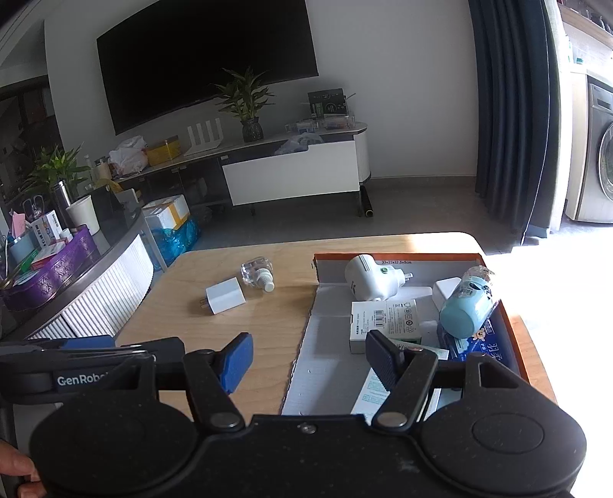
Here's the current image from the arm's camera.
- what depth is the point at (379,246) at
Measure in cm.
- Approximately 46 cm
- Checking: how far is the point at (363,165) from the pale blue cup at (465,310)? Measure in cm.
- Approximately 113 cm
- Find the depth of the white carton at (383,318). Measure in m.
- Approximately 0.30 m
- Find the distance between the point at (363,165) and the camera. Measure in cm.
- Approximately 123 cm
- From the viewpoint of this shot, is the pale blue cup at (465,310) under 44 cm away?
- Yes
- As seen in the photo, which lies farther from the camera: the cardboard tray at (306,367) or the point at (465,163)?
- The point at (465,163)
